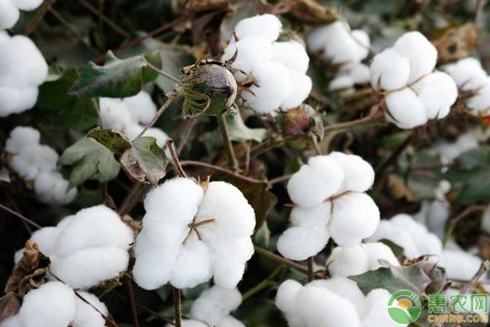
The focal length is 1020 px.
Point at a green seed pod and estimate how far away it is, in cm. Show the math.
Pixel: (207, 89)
Endpoints: (185, 115), (225, 67)
Size in pixels = √((225 - 185)² + (115 - 67)²) = 62 px
Physical size ≈ 3.7 cm
Distance = focal length × physical size / size in pixels = 1020 × 3.7 / 62 = 60.9 cm
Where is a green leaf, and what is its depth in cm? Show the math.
Pixel: (117, 76)
Endpoints: (69, 90), (161, 64)
Size in pixels = √((161 - 69)² + (90 - 64)²) = 96 px
Physical size ≈ 6.7 cm
Distance = focal length × physical size / size in pixels = 1020 × 6.7 / 96 = 71.2 cm
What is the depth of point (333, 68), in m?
0.91
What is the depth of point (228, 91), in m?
0.61
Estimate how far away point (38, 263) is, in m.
0.65
